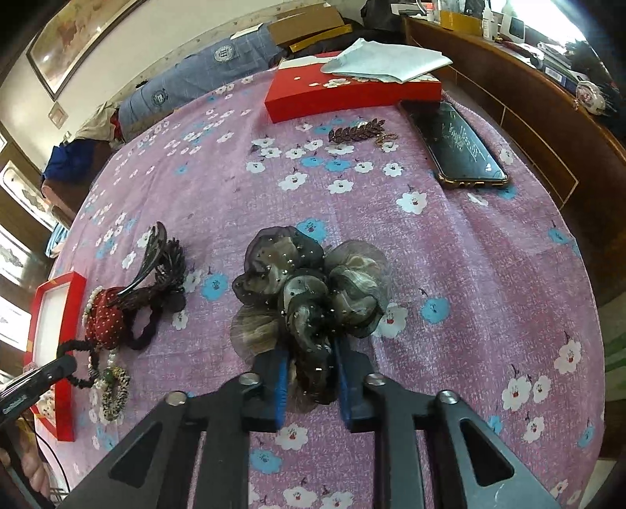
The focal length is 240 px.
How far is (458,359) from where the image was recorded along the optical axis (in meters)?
0.117

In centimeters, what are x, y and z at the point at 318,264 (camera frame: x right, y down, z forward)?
(0.5, -0.3, 12.1)

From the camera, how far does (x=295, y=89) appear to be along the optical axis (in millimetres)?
248

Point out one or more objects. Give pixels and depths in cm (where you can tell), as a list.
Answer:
- wooden cabinet (548, 129)
- grey-black organza scrunchie (309, 290): 10.8 cm
- leaf-shaped hair clip (356, 131): 21.7 cm
- phone (458, 145): 18.1 cm
- red box lid (344, 92): 23.4 cm

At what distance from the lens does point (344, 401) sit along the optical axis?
2.82 inches

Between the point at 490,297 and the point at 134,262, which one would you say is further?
the point at 134,262

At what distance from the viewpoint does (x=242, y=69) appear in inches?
39.53

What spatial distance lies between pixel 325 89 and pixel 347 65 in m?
0.080

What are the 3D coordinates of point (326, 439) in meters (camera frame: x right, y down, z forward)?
(0.010, 0.100, 0.117)

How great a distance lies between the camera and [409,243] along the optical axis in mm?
158

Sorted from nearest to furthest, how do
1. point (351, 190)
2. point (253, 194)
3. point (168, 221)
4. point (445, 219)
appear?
1. point (445, 219)
2. point (351, 190)
3. point (253, 194)
4. point (168, 221)

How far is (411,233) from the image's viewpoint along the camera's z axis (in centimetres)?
16.1

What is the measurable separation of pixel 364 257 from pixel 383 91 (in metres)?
0.246

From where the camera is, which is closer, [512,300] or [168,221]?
[512,300]

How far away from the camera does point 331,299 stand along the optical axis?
0.108 meters

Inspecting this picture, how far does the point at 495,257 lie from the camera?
5.26 inches

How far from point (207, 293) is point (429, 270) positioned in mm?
166

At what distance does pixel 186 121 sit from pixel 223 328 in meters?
0.478
